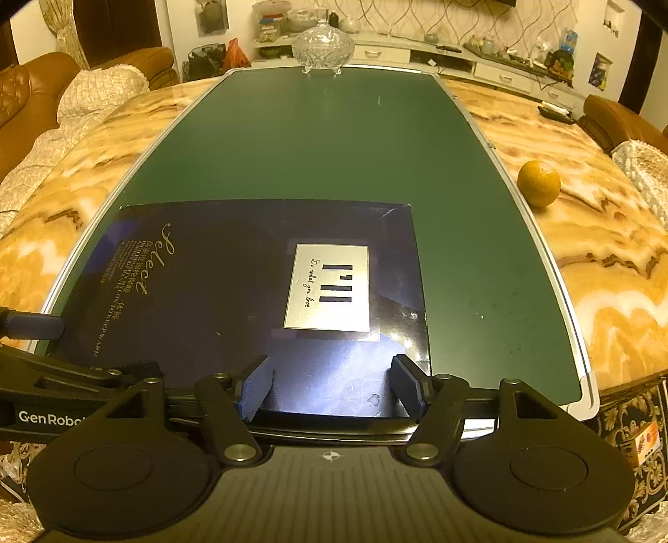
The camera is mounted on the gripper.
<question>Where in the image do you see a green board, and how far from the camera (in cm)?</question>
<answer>317,142, 41.2 cm</answer>
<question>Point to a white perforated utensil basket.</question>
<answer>I don't see the white perforated utensil basket anywhere in the frame.</answer>
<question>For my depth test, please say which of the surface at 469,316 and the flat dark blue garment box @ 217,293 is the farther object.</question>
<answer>The surface at 469,316.</answer>
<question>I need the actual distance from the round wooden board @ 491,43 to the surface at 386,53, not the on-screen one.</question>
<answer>I'd need a view that shows the round wooden board, and this one doesn't.</answer>
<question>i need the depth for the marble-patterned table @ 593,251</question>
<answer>31.9 cm.</answer>
